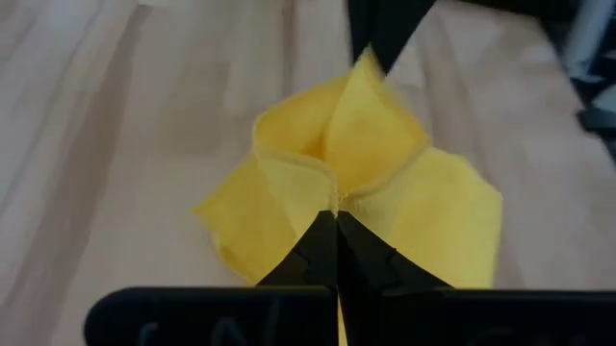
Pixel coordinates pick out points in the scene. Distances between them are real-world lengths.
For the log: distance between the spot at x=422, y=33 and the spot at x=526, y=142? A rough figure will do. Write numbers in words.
sixteen centimetres

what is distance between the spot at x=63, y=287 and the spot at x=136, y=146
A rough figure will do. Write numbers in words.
nine centimetres

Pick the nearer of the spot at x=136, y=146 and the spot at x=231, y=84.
the spot at x=136, y=146

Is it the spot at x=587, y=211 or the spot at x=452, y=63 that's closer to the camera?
the spot at x=587, y=211

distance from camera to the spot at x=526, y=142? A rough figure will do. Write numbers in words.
twenty-nine centimetres

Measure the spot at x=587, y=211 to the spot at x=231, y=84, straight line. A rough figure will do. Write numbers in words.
thirty-two centimetres

